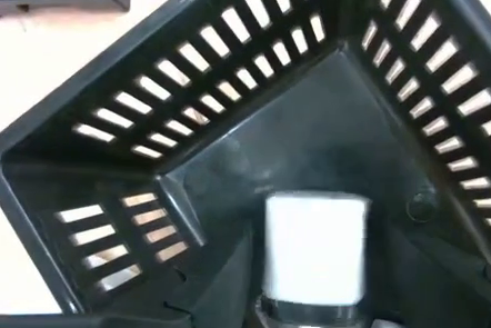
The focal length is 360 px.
How far does the white charger block located at (x=313, y=272) sit from the black basket located at (x=349, y=86)?
1: 66 mm 2: 31 mm

1

Can I get the width of the white charger block located at (x=313, y=272)?
1: 26 mm 2: 13 mm

1

Which is the far one, the white charger block located at (x=313, y=272) or the black basket located at (x=349, y=86)?
1: the white charger block 2: the black basket

2

